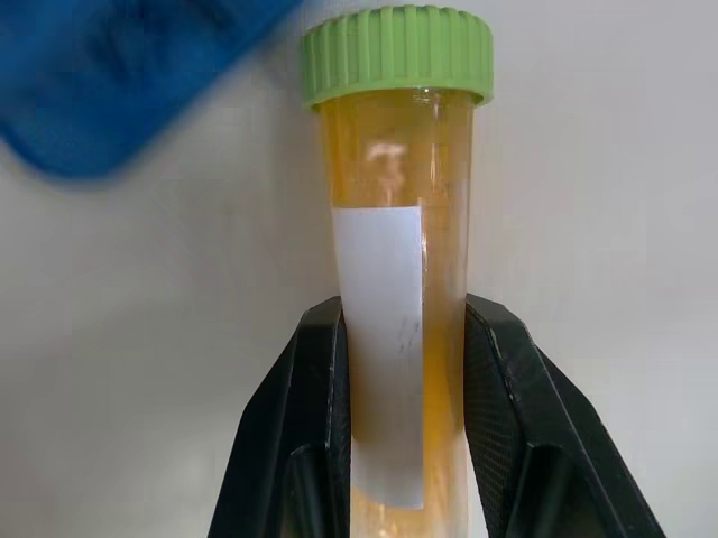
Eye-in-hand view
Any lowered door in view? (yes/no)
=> No.
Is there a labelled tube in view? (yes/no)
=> Yes.
